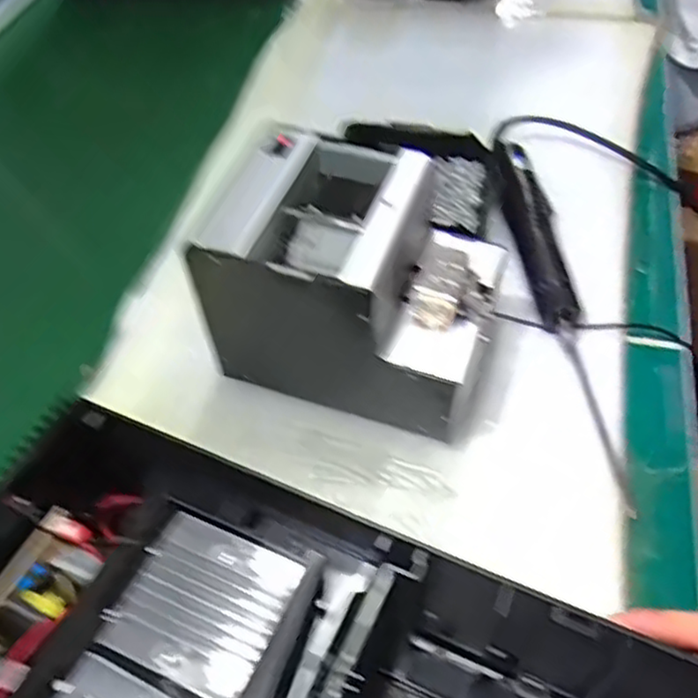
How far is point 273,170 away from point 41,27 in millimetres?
665

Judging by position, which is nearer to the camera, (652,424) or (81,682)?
(81,682)

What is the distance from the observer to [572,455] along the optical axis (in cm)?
47.1

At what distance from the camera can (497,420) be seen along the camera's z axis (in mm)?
492

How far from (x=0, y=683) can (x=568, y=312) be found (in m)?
0.422

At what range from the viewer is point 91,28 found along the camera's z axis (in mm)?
930

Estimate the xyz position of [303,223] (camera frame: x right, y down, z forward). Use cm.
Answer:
(-2.9, -8.1, 45.4)

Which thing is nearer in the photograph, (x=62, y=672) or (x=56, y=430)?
(x=62, y=672)

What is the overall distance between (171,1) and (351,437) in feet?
2.454

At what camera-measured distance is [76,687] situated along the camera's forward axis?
1.026 ft

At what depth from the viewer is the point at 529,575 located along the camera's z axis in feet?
1.433

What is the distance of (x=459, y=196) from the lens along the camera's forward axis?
0.595 m

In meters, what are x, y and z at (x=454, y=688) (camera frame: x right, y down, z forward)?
(0.057, 0.185, 0.381)

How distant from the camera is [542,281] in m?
0.534

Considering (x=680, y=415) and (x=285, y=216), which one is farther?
(x=680, y=415)

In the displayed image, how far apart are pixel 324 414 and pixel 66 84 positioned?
2.023 ft

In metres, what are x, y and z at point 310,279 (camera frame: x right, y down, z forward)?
(-0.022, -0.040, 0.402)

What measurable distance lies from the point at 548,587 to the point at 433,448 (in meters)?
0.115

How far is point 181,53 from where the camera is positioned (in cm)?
85.5

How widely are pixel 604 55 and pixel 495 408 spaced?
0.499m

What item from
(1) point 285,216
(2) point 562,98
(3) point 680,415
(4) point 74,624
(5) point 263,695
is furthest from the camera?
(2) point 562,98

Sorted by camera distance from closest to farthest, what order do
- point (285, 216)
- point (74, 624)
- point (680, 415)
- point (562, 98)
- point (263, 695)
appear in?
point (263, 695) < point (74, 624) < point (285, 216) < point (680, 415) < point (562, 98)

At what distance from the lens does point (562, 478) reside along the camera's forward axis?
46.5cm
